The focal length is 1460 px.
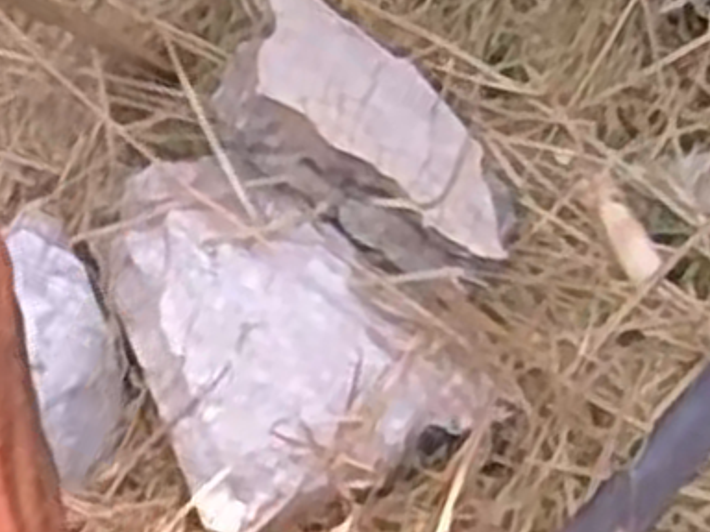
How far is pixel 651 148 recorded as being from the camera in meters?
0.83

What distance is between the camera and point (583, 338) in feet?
2.56

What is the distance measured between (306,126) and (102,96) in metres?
0.12

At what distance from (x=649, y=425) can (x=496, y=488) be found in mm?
89

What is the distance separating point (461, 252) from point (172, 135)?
0.17 meters

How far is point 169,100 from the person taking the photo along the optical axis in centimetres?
78.9

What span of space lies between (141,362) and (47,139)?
15.8cm

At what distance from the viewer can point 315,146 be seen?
2.367 ft

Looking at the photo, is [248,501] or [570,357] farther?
[570,357]

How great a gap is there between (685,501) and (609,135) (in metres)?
0.21

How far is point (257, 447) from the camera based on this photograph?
68.9 cm

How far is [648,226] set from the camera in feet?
2.69

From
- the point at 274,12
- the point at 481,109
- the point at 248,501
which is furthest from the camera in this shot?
the point at 481,109

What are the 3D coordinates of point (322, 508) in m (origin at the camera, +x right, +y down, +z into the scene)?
(-0.016, 0.123, 0.739)

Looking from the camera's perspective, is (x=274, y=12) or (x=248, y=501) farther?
(x=274, y=12)

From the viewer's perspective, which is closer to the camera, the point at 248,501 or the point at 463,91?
the point at 248,501

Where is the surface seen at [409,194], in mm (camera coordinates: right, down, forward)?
(27, -36, 730)

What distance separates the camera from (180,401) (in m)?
0.71

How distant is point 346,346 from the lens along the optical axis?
69.8cm

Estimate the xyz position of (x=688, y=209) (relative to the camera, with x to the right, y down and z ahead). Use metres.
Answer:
(0.187, -0.032, 0.818)

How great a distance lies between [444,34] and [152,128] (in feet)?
0.62

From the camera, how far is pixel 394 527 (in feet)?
2.38

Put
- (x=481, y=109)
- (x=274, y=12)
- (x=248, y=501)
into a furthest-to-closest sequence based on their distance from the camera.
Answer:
(x=481, y=109), (x=274, y=12), (x=248, y=501)
